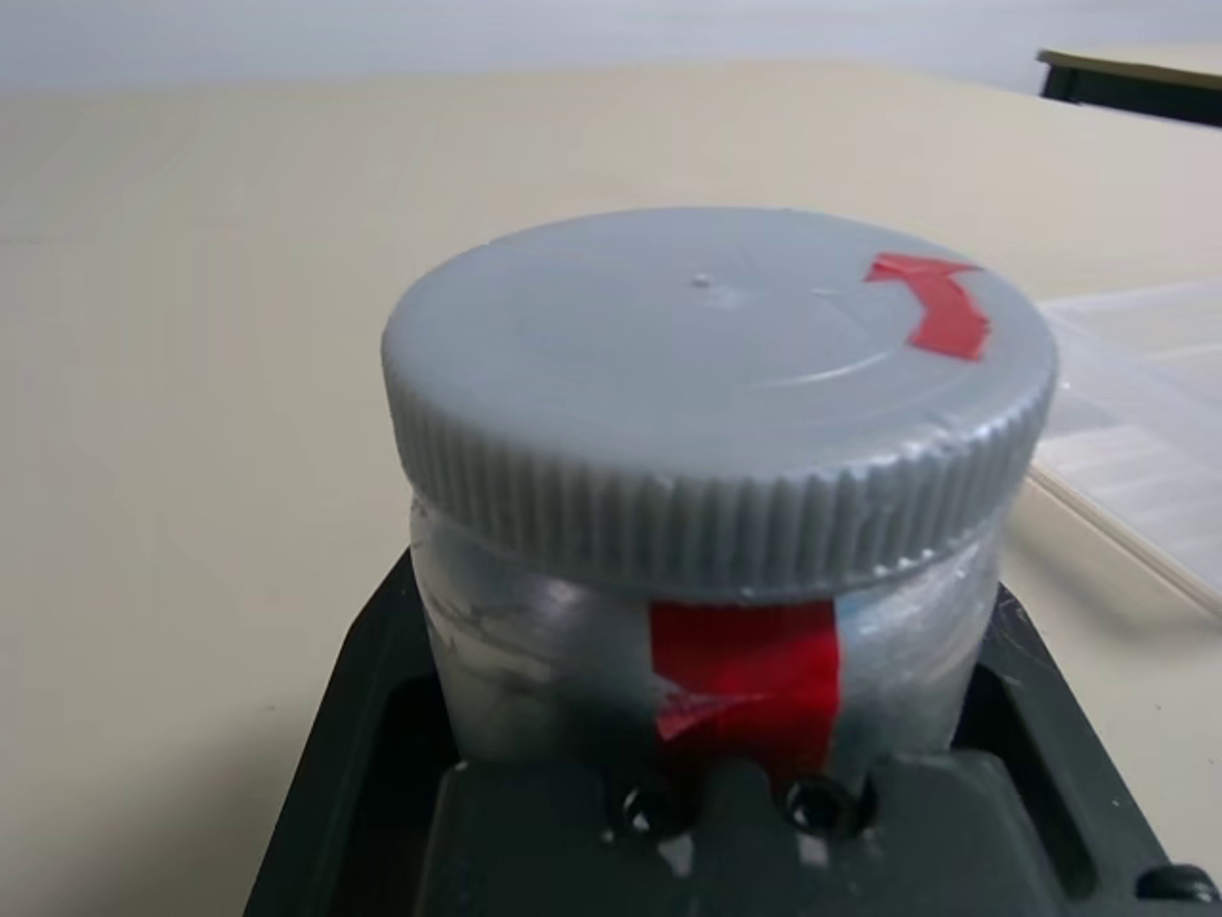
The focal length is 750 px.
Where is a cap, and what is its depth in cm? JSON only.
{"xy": [718, 400], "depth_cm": 5.9}
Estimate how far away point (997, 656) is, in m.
0.08
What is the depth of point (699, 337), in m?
0.07
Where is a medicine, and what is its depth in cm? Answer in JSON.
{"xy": [715, 447], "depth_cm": 5.5}
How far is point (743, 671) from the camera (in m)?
0.06
